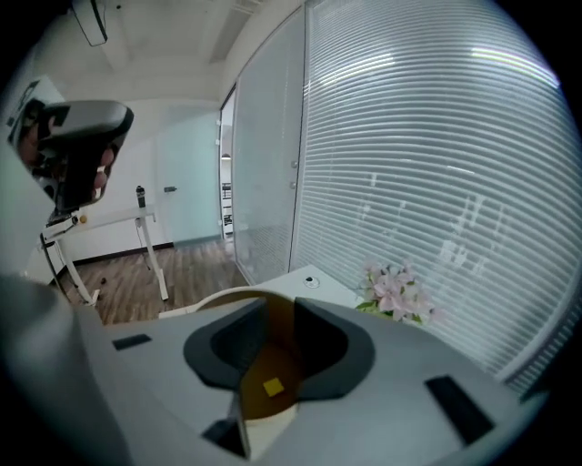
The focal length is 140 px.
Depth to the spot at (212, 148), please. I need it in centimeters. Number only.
179.0

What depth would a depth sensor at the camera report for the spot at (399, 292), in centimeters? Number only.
22.9

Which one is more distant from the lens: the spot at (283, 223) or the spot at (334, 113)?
spot at (283, 223)

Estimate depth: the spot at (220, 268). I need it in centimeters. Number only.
157.2

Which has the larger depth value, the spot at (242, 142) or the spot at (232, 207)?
spot at (232, 207)

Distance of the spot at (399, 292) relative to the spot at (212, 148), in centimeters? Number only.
254.1

